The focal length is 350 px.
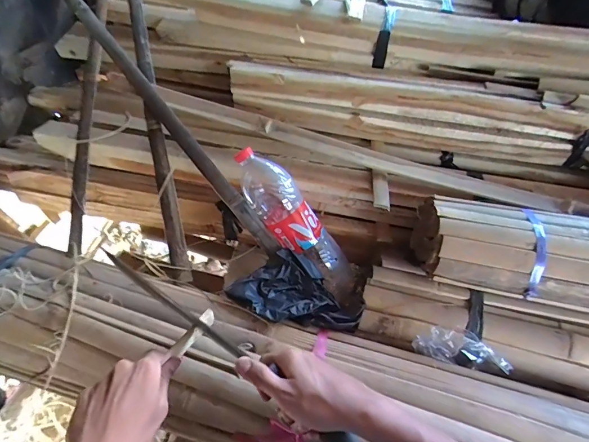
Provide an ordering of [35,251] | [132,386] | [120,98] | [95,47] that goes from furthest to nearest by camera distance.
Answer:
[120,98], [95,47], [35,251], [132,386]

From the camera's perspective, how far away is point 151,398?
0.367 m

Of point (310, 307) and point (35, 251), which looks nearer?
point (310, 307)

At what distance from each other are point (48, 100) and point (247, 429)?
809 millimetres

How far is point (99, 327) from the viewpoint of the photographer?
50.3cm

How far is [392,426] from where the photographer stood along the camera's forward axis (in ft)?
1.102

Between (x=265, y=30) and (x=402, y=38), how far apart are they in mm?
282

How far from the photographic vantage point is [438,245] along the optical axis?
0.516 metres

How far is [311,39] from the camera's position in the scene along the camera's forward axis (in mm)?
730

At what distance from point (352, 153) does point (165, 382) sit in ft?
1.510

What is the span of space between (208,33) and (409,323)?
0.714m

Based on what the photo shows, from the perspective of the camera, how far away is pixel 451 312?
554 millimetres

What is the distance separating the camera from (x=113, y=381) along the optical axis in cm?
36.5

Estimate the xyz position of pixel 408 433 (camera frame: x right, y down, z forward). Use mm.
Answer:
(107, 199, 333)

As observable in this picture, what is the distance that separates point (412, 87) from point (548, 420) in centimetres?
54.3

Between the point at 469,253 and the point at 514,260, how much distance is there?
0.061 meters

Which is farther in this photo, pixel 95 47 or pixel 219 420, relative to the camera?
pixel 95 47

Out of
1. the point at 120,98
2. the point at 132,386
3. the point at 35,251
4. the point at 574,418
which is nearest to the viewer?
the point at 132,386

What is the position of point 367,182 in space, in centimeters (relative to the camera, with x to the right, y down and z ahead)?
(13.2, -7.0, 63.9)

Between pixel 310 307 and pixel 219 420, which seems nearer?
pixel 219 420

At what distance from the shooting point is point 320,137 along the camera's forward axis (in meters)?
0.643

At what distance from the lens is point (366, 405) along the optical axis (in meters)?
0.347

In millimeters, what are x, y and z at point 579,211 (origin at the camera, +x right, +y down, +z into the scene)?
(483, -17, 601)
